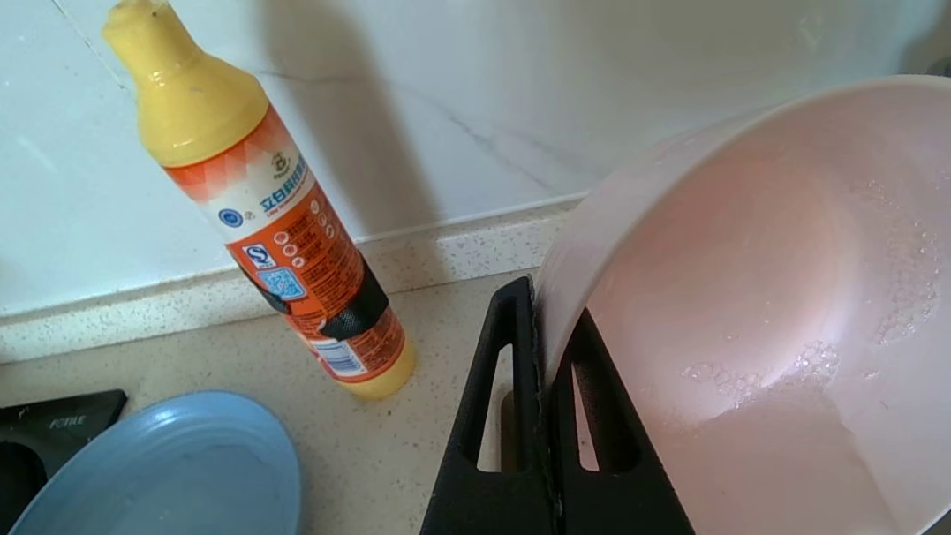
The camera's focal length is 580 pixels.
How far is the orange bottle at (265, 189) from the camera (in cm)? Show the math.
True span ≈ 5.4 cm
Opposite edges: (216, 228), (304, 159)
Span in the image = √((304 - 216)² + (228 - 159)²) = 112 px
Distance = focal length × true span / span in the image = 580 × 5.4 / 112 = 28.0 cm
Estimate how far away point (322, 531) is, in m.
0.317
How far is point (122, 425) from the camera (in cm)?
39.8
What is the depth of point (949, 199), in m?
0.143
